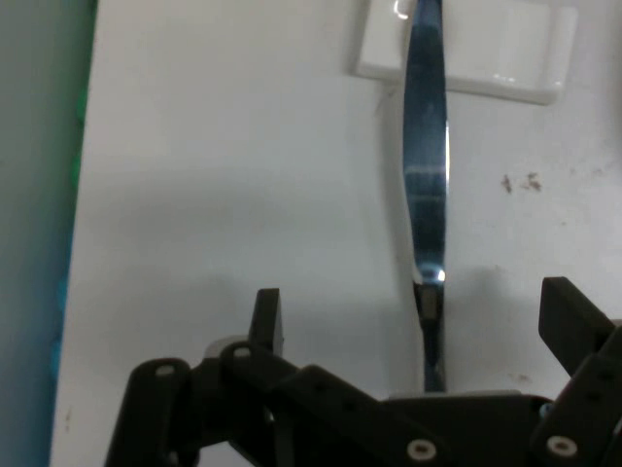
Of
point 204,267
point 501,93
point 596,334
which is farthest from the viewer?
point 204,267

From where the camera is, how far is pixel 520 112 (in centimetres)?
22.4

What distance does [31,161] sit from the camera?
24.7 cm

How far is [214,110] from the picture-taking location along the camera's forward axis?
0.783ft

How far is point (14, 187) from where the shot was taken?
24.5 cm

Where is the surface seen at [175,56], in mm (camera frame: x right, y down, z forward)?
(-55, -72, 241)

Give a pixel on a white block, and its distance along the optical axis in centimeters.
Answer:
[487, 48], 21.2 centimeters

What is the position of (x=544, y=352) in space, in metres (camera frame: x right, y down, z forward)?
(0.088, 0.045, 0.223)

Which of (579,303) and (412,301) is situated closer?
(579,303)

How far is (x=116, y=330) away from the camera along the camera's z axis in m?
0.24

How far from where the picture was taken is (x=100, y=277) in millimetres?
244

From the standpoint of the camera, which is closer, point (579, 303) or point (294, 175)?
point (579, 303)

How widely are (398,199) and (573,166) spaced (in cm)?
6.5

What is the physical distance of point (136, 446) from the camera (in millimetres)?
102

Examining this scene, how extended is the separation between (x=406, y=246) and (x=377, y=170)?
0.03 m

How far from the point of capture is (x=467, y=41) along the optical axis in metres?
0.21

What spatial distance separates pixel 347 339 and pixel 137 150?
115 mm

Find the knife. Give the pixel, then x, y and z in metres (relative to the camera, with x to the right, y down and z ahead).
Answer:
[426, 176], at (0.043, -0.021, 0.218)

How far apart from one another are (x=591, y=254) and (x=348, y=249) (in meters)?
0.09
